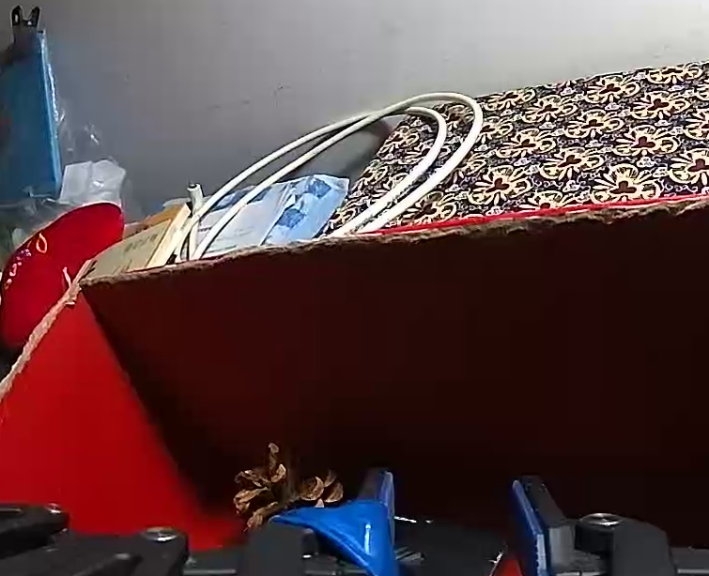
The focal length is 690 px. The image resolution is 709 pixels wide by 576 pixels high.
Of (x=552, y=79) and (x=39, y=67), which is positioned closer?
(x=552, y=79)

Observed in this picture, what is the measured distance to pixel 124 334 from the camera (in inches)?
11.38

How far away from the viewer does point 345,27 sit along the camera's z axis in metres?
0.574

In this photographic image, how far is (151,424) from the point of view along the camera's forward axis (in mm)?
310

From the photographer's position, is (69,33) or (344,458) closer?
(344,458)

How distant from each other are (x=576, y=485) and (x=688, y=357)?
77 mm

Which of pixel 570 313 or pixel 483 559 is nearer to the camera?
pixel 570 313

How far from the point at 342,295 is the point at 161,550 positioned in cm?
13.9

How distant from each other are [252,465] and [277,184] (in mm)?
373

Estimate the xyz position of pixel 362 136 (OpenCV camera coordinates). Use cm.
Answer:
(0.6, -13.9, 63.9)

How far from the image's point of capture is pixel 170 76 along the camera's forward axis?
690 millimetres

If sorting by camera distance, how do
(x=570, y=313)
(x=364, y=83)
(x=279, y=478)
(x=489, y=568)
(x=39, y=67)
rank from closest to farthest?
(x=570, y=313)
(x=489, y=568)
(x=279, y=478)
(x=364, y=83)
(x=39, y=67)

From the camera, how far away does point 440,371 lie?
223mm

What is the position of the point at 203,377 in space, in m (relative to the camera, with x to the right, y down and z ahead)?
(-0.063, 0.036, 0.284)

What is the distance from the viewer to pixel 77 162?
75.4 centimetres

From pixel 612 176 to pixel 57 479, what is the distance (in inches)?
13.06

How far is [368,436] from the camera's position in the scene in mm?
264

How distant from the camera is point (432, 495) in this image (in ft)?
0.871

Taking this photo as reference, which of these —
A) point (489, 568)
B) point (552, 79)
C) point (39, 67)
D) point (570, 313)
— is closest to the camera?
point (570, 313)

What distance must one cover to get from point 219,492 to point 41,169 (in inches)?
21.01

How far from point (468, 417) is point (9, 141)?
2.344 ft

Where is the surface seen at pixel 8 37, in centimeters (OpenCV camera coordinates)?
(-41.5, -29.3, 72.1)

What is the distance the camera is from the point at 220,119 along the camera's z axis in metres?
0.702
